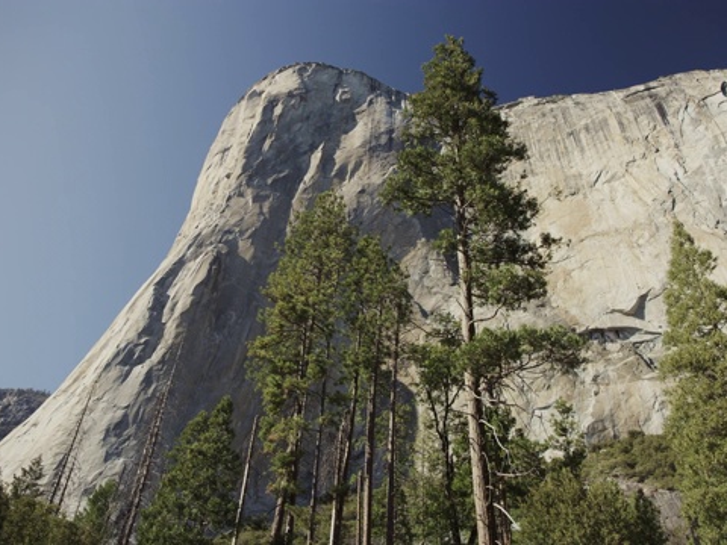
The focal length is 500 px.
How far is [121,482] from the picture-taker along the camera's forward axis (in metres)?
44.8

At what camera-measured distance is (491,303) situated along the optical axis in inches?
466

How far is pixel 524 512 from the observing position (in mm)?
19662

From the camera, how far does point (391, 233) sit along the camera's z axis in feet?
236

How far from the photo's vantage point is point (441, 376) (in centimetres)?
1289

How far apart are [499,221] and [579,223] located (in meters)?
55.4

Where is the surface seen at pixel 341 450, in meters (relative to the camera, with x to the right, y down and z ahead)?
(-0.89, 7.38, 20.94)

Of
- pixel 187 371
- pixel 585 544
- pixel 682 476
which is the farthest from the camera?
pixel 187 371

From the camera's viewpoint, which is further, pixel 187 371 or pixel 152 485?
pixel 187 371

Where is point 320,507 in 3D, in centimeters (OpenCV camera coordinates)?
(-380, 2096, 4503)

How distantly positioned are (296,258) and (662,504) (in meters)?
33.9

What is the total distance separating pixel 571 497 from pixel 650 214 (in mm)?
47107

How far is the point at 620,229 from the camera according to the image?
2262 inches

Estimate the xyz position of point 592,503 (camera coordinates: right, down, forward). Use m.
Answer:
(8.71, 8.76, 18.63)

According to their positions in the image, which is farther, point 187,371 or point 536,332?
point 187,371

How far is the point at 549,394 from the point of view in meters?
51.8

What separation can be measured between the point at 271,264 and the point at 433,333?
5878 centimetres

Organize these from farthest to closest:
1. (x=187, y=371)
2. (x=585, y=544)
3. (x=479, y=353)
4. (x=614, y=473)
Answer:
(x=187, y=371)
(x=614, y=473)
(x=585, y=544)
(x=479, y=353)

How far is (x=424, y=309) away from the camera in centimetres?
6279

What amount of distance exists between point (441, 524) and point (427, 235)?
5435 cm

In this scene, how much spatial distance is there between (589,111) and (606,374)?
3981 centimetres

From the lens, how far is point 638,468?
40435 mm
